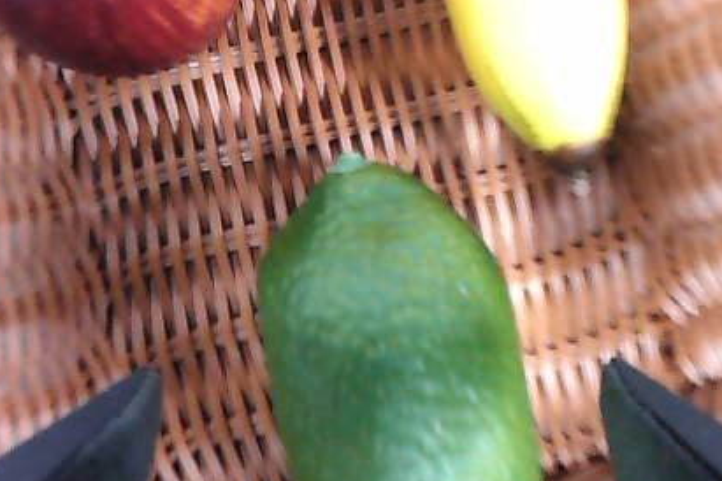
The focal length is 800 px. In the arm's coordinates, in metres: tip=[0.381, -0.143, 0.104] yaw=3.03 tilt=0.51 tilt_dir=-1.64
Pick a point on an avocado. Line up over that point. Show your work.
Avocado: pixel (397, 376)
Where the gripper would land: (392, 377)
Offset right in the picture ≈ 0.001 m
Offset up in the picture ≈ 0.000 m
Picture right, in the arm's axes = (cos(yaw), sin(yaw)) = (cos(3.03), sin(3.03)) = (-0.994, 0.111)
Picture up, in the arm's axes = (-sin(yaw), cos(yaw)) = (-0.111, -0.994)
Move = offset right × picture right + offset up × picture up = 0.001 × (-0.994, 0.111) + 0.000 × (-0.111, -0.994) = (-0.001, 0.000) m
Goal = tip + move = (0.381, -0.143) + (-0.001, 0.000) = (0.380, -0.143) m
Distance to move = √((-0.001)² + 0.000²) = 0.001 m
Lined up to begin with (within 0.02 m)? 0.001 < 0.02, so yes
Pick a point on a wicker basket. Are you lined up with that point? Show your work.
Wicker basket: pixel (721, 211)
Where the gripper would land: (392, 377)
Offset right in the picture ≈ 0.071 m
Offset up in the picture ≈ 0.032 m
Picture right, in the arm's axes = (cos(yaw), sin(yaw)) = (cos(3.03), sin(3.03)) = (-0.994, 0.111)
Picture up, in the arm's axes = (-sin(yaw), cos(yaw)) = (-0.111, -0.994)
Move = offset right × picture right + offset up × picture up = 0.071 × (-0.994, 0.111) + 0.032 × (-0.111, -0.994) = (-0.074, -0.024) m
Goal = tip + move = (0.381, -0.143) + (-0.074, -0.024) = (0.307, -0.167) m
Distance to move = √((-0.074)² + (-0.024)²) = 0.078 m
Lined up (within 0.02 m)? 0.078 ≥ 0.02, so no
